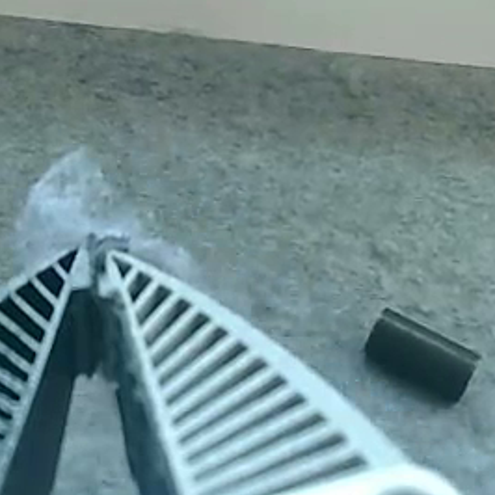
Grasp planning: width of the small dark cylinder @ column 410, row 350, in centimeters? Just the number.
1.8

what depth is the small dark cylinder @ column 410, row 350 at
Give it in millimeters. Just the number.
284

